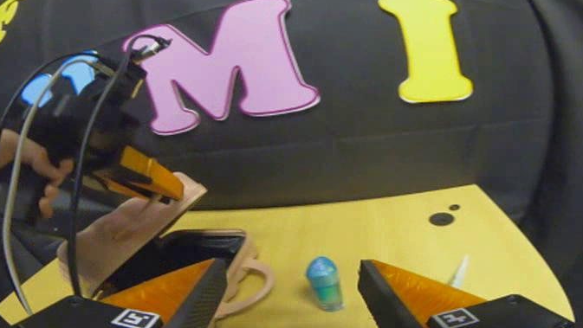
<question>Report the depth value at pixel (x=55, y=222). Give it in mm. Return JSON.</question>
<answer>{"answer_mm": 655}</answer>
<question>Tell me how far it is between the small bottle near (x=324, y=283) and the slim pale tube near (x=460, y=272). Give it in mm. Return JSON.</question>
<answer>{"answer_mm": 248}</answer>
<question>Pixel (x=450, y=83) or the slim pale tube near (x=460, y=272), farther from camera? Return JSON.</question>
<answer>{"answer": "pixel (x=450, y=83)"}</answer>
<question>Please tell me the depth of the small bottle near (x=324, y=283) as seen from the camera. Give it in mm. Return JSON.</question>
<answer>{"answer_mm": 324}</answer>
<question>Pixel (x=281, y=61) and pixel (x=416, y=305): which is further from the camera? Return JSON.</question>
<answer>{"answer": "pixel (x=281, y=61)"}</answer>
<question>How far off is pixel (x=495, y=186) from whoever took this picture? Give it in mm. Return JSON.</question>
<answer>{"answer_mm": 609}</answer>
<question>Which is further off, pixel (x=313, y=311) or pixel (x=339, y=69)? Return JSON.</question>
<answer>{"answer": "pixel (x=339, y=69)"}</answer>
